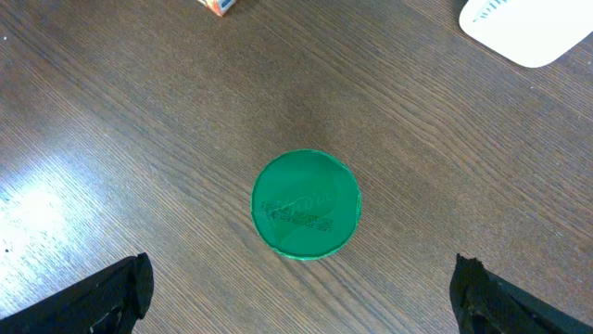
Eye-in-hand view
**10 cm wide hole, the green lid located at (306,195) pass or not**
yep

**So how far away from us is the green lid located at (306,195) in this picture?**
About 17.8 cm from the camera.

